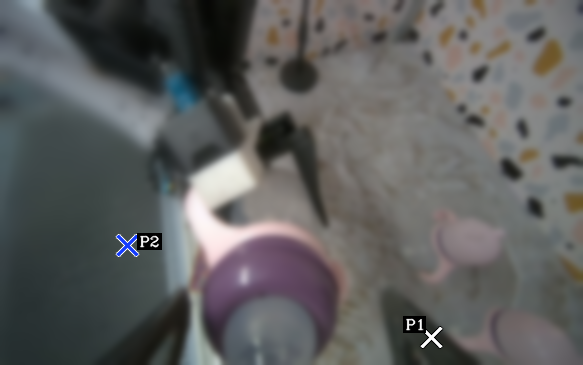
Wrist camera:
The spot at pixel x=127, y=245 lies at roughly 440 mm from the camera.
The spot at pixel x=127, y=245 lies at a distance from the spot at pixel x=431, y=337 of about 547 mm.
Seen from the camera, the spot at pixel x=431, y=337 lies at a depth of 65 mm.
